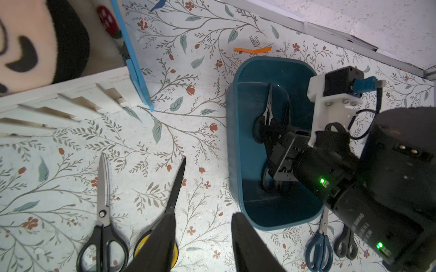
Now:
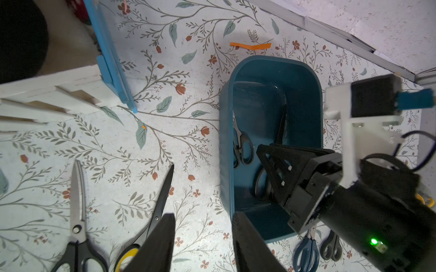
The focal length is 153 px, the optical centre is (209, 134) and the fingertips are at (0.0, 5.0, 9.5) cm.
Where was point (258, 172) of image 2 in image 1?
[265, 166]
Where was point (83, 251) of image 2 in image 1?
[108, 234]
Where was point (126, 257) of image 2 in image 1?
[143, 243]
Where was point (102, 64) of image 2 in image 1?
[130, 65]
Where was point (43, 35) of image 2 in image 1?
[86, 46]
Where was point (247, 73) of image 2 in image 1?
[250, 73]
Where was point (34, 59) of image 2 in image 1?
[80, 65]
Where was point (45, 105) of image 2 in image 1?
[84, 102]
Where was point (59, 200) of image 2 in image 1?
[88, 188]
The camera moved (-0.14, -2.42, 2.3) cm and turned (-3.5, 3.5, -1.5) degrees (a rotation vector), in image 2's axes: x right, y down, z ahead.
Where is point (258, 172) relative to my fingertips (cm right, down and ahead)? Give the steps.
In image 1: (265, 166)
Lens distortion: small
Without the rotation = (265, 166) rotated by (3.5, -3.5, 1.5) degrees = (253, 157)
Shift in y = 157 − 172 = -15 px
Pixels from centre = 157 − 134 = 23 px
Depth = (focal length × move down − pixels from centre × move ahead) ÷ shift = (153 × (-2.42) − 23 × 2.3) ÷ (-15) = (-370.26 − 52.9) ÷ (-15) = -423.16 ÷ (-15) = 28.2 cm
Right of the camera ≈ 9.1 cm
Down from the camera ≈ 6.5 cm
Offset = (right, down, depth) − fingertips = (9.1, 6.5, 28.2) − (0.0, 5.0, 9.5) = (9.1, 1.5, 18.7) cm
Would the fingertips close on that exact spot? no
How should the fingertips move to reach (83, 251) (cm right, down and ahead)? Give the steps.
In image 1: (108, 234)
Lens distortion: small
Without the rotation = (108, 234) rotated by (3.5, -3.5, 1.5) degrees = (96, 222)
Shift in y = 222 − 251 = -29 px
Pixels from centre = 222 − 134 = 88 px
Depth = (focal length × move down − pixels from centre × move ahead) ÷ shift = (153 × (-2.42) − 88 × 2.3) ÷ (-29) = (-370.26 − 202.4) ÷ (-29) = -572.66 ÷ (-29) = 19.7 cm
Right of the camera ≈ -16.1 cm
Down from the camera ≈ 14.2 cm
Offset = (right, down, depth) − fingertips = (-16.1, 14.2, 19.7) − (0.0, 5.0, 9.5) = (-16.1, 9.2, 10.2) cm
Would the fingertips close on that exact spot? no
